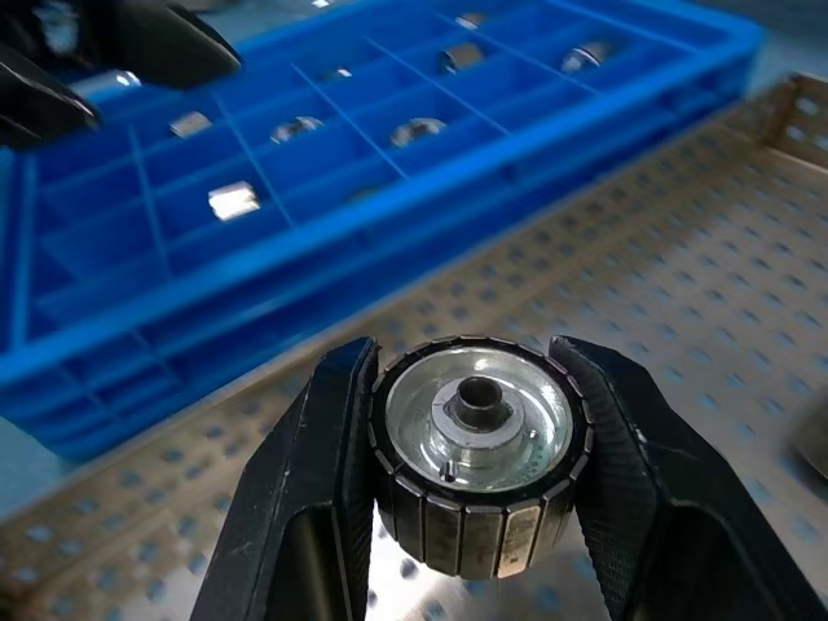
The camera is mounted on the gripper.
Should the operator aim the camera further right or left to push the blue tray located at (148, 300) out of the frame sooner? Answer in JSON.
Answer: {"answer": "right"}
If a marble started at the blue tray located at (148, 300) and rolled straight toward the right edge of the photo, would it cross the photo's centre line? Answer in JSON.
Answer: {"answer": "yes"}
